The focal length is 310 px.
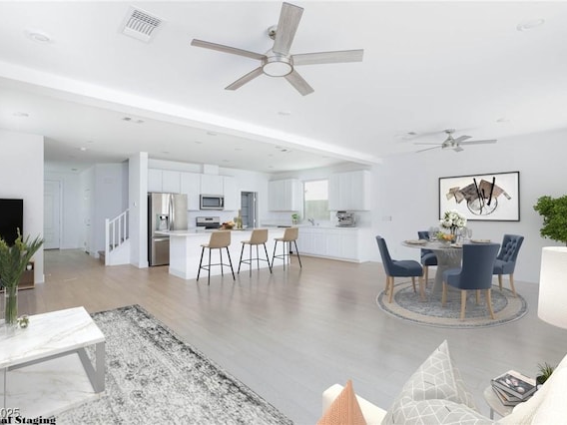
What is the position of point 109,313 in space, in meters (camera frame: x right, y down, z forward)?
(-2.16, 1.25, 3.82)

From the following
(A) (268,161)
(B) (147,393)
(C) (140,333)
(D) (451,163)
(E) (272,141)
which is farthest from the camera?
(A) (268,161)

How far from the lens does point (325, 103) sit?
4052mm

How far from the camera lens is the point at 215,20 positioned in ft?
7.69

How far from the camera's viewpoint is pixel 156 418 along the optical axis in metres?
1.92

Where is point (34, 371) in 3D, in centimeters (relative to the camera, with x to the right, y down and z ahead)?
(-187, 120, 232)

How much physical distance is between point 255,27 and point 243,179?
7.62 meters

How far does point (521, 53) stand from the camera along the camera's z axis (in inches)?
111

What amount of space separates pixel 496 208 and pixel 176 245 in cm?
640

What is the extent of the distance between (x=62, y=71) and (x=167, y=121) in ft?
3.96

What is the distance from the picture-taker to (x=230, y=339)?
3108 millimetres

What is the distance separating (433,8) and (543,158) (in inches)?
193

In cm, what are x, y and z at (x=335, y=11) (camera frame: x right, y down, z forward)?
(38, -145, 223)

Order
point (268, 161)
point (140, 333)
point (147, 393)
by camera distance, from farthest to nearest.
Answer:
point (268, 161)
point (140, 333)
point (147, 393)

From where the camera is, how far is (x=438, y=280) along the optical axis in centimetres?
476

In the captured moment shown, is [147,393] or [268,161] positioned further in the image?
[268,161]

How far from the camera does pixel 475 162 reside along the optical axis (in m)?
6.29

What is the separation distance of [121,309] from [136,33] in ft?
10.6

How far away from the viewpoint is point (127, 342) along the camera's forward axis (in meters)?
2.99

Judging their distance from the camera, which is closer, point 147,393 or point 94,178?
point 147,393

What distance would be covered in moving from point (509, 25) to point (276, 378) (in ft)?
10.8

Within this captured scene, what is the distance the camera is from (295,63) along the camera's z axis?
249 cm

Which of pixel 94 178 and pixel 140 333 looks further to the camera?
pixel 94 178
